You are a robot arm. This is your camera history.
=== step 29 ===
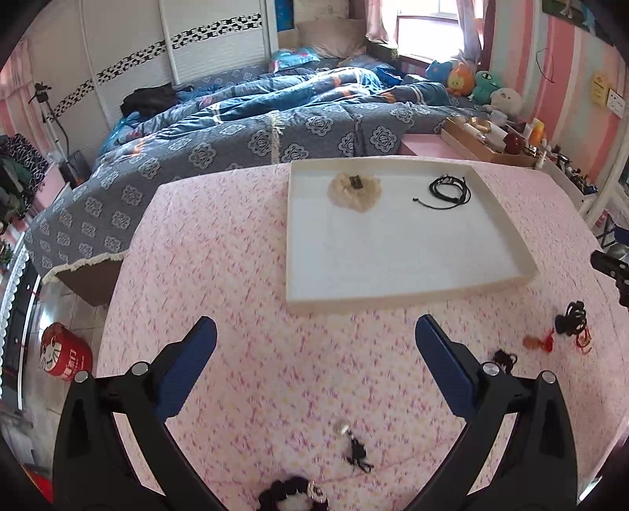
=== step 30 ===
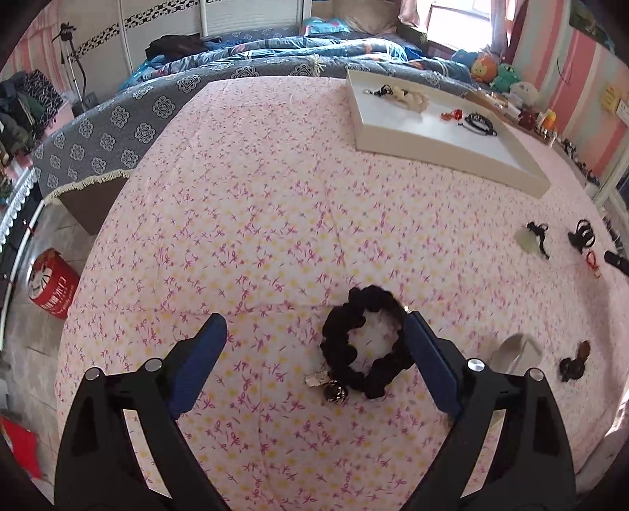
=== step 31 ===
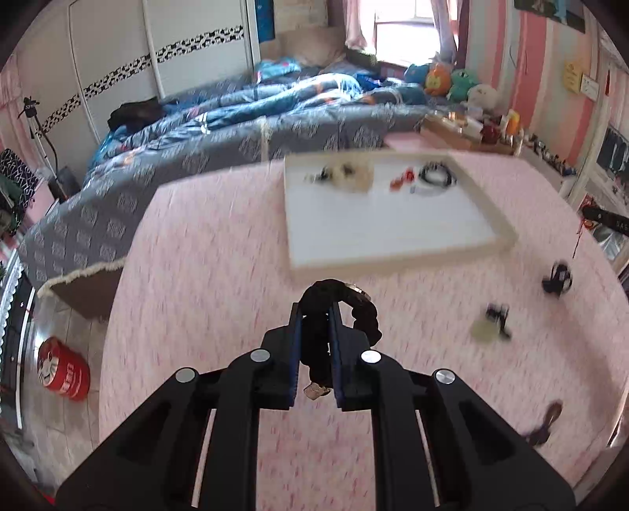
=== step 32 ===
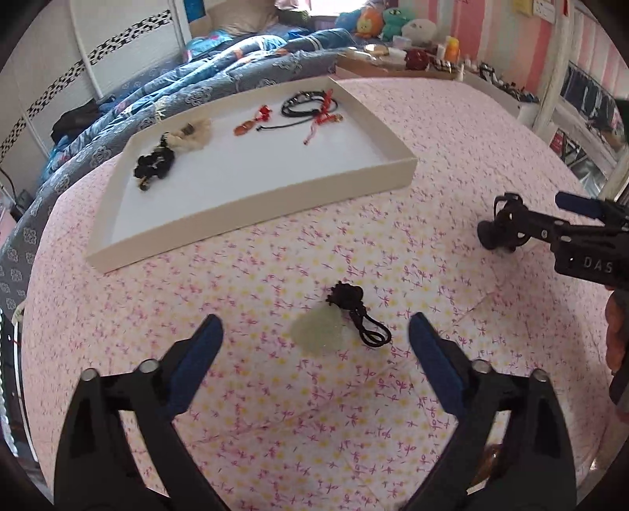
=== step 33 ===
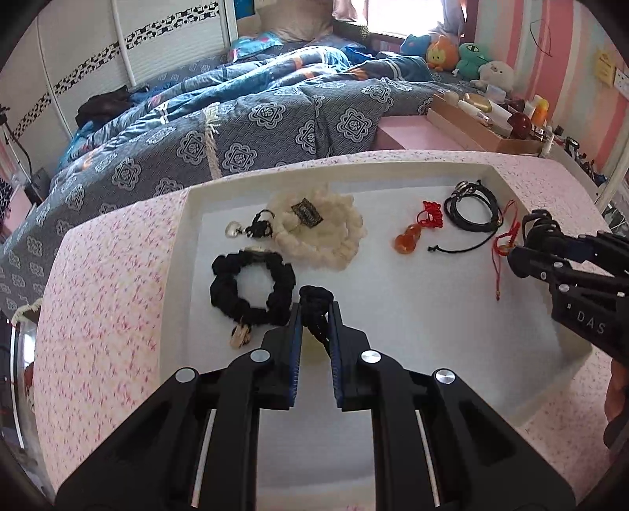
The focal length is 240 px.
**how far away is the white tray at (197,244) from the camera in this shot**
19.7 cm.

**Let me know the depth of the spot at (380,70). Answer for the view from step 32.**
46.6 cm.

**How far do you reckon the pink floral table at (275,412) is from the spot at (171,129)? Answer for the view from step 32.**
38.9 cm.

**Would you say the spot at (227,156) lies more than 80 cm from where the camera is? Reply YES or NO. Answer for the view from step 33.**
NO.

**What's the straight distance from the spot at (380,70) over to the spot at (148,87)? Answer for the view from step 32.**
128.7 cm.

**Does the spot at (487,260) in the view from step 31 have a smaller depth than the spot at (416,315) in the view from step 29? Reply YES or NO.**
NO.

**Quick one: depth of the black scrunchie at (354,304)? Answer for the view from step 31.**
12.3 cm.

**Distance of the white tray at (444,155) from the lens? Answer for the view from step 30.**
23.9 cm.

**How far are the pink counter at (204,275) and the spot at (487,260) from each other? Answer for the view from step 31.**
38.0 cm.

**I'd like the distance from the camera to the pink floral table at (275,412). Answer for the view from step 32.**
12.5 cm.

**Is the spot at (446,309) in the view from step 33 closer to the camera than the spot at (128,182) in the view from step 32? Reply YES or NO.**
YES.

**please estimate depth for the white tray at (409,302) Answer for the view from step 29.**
23.6 cm.

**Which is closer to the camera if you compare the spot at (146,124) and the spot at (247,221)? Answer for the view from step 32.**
The spot at (247,221).

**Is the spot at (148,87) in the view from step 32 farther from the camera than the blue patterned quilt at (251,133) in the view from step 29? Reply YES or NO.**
YES.

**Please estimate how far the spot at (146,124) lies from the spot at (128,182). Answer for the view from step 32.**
40.2 cm.

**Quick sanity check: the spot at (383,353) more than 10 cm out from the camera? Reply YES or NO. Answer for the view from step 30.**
YES.

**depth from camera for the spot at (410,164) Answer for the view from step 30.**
24.7 cm.

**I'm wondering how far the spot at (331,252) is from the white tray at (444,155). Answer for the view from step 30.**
19.0 cm.

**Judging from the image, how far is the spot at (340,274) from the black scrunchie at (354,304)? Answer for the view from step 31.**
13.9 cm.

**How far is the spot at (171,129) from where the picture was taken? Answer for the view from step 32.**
29.6 cm.

